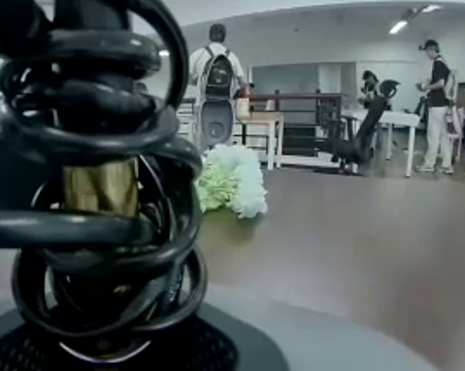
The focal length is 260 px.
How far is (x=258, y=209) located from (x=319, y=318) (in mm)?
168

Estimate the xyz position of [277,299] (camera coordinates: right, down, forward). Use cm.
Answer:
(3.9, 9.0, 21.5)

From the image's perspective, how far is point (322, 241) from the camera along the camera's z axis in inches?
12.29

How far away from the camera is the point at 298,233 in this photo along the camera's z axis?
1.065 feet

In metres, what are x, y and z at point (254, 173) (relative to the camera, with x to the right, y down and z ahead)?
(0.030, -0.016, 0.360)

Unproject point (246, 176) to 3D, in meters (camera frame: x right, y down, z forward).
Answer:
(0.018, -0.011, 0.352)

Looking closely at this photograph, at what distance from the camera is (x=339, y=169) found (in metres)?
3.061

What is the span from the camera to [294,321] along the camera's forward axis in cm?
19.3

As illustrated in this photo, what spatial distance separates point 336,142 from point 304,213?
272.0 centimetres

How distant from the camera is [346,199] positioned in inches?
17.68

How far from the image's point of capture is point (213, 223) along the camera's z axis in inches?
13.24

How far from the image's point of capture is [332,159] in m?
3.026

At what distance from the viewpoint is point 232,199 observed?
353 millimetres

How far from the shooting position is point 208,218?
1.156 ft
